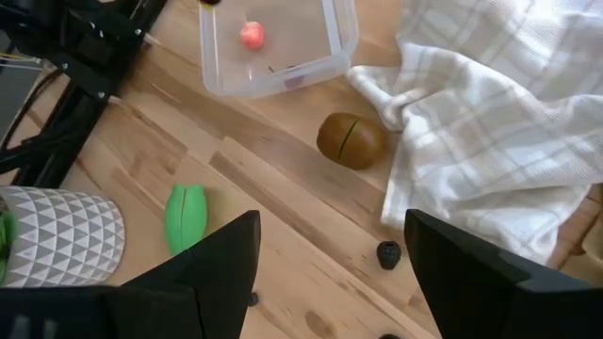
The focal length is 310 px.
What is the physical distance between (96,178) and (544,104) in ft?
1.808

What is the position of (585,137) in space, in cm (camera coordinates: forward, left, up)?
(22.6, -20.8, 2.4)

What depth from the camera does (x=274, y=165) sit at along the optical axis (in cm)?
35.9

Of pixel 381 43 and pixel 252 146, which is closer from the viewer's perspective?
pixel 381 43

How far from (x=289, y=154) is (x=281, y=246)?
0.340 ft

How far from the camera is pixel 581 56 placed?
23.2cm

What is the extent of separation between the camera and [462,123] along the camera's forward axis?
0.273m

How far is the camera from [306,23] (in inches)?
14.11

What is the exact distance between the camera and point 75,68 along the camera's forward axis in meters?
0.460

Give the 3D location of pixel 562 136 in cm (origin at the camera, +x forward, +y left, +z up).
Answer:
(23.4, -19.7, 2.6)

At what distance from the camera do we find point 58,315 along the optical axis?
3.5cm

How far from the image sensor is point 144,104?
0.442 meters

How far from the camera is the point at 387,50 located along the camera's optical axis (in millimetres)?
334

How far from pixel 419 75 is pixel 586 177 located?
150 mm

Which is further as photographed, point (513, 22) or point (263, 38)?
point (263, 38)

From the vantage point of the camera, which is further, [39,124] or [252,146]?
[39,124]

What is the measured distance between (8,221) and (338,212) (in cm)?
32.8

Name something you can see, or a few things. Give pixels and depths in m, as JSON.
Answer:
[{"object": "brown kiwi-like ball", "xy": [350, 139], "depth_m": 0.288}, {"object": "white checked cloth", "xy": [490, 113], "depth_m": 0.261}]
